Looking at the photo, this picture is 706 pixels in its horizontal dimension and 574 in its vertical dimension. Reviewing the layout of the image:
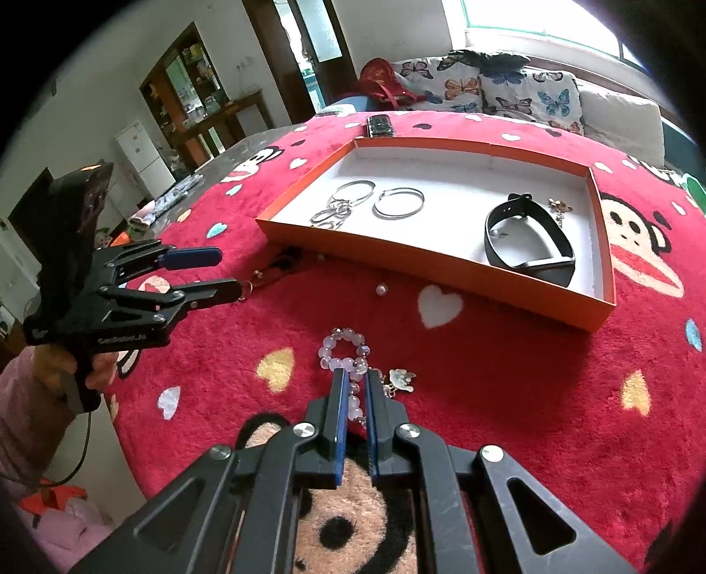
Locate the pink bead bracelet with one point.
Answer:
(342, 349)

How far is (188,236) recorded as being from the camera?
1.108 ft

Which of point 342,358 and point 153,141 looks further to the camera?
point 153,141

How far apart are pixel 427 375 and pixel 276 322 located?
0.370 feet

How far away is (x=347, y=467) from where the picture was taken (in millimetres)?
123

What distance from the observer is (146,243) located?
192mm

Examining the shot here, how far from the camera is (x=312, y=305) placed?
0.637 ft

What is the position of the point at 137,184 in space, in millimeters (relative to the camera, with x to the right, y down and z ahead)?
(-3512, -1962, 3036)

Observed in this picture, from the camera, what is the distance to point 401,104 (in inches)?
48.79

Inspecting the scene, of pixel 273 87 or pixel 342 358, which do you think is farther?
pixel 273 87

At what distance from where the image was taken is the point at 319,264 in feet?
0.718

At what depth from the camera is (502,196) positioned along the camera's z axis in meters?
0.211

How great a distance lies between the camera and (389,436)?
0.074 metres

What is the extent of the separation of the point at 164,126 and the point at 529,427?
17.456 feet

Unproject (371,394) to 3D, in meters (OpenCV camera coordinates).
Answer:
(0.007, 0.033, 0.096)

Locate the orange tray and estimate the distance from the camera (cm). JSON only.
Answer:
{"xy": [441, 261], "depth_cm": 15.4}

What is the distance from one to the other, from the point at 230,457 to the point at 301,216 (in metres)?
0.255

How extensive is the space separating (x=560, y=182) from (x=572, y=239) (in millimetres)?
91

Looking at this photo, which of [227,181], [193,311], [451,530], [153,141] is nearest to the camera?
[451,530]
